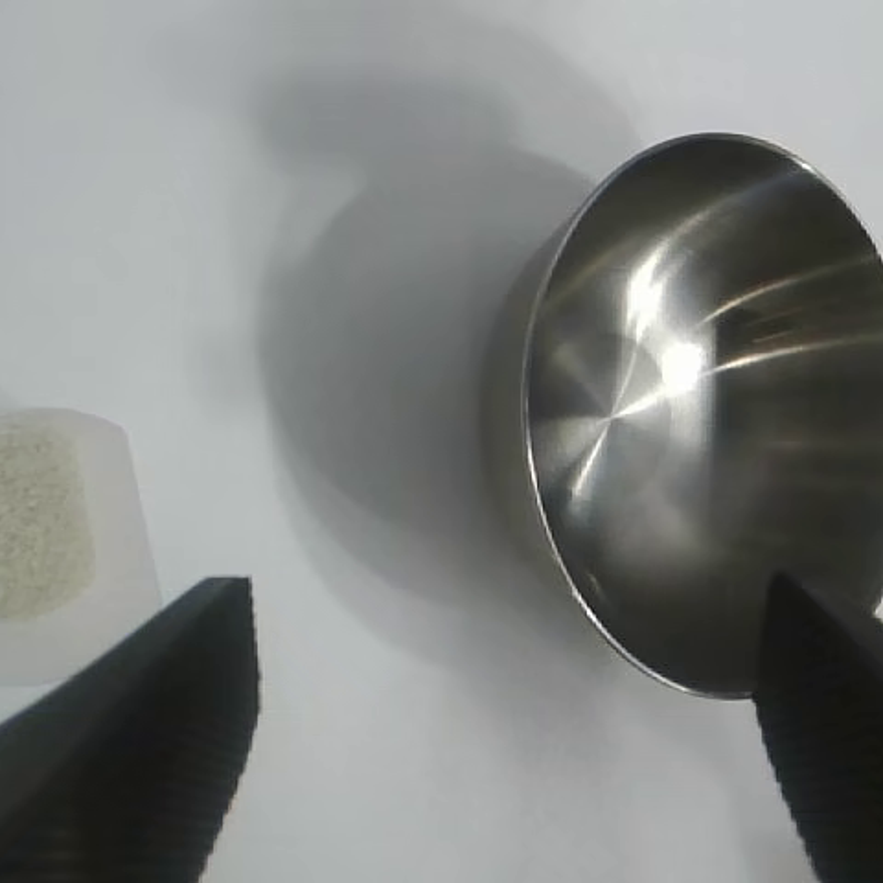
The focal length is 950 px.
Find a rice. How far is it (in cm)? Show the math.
Location: (6, 550)
Edge pixels: (6, 422), (6, 617)
Span in pixels = 617 - 422 = 195 px
Real span ≈ 6.5 cm
Distance from the camera = focal length · real span / span in pixels = 950 · 6.5 / 195 = 31.7 cm
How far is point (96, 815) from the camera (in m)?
0.079
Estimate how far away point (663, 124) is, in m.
0.475
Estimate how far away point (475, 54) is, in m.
0.424
